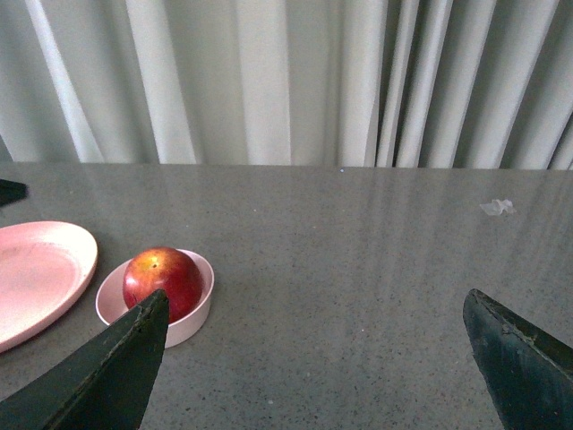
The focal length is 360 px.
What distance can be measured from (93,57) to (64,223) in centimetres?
31.8

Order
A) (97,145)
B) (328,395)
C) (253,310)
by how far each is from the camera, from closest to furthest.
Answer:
(328,395) < (253,310) < (97,145)

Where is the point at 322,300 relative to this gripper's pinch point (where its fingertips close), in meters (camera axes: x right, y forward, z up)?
(0.034, 0.314, -0.072)

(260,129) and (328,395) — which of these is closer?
(328,395)

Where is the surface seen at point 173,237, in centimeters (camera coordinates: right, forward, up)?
(-16.6, 52.2, -2.7)

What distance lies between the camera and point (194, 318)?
345mm

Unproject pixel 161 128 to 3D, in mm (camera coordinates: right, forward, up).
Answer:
(-242, 688, 176)

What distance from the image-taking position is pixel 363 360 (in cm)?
34.7

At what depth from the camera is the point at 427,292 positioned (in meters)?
0.423

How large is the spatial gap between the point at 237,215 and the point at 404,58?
14.82 inches

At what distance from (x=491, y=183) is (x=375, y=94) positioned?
276mm

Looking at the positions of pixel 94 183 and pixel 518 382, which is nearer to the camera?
pixel 518 382

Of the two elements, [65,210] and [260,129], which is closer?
[65,210]

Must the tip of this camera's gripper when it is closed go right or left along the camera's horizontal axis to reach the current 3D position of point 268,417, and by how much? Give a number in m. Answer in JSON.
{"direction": "left", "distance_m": 0.024}

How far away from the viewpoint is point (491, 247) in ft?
1.627

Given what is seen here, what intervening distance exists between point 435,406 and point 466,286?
0.565 feet

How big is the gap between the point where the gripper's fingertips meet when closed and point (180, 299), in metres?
0.277

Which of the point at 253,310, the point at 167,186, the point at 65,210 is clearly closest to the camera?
the point at 253,310

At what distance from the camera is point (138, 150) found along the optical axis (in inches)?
29.37

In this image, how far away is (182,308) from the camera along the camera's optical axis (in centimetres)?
35.1

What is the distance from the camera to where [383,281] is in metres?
0.439

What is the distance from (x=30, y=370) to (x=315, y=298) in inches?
11.61

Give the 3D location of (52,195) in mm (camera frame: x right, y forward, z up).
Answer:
(-417, 628, 42)

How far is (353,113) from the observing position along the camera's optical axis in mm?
657

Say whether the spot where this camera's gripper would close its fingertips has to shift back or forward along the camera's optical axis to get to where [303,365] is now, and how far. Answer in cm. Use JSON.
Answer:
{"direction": "forward", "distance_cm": 24.2}

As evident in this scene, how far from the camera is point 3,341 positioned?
1.108ft

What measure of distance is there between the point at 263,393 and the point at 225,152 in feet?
1.708
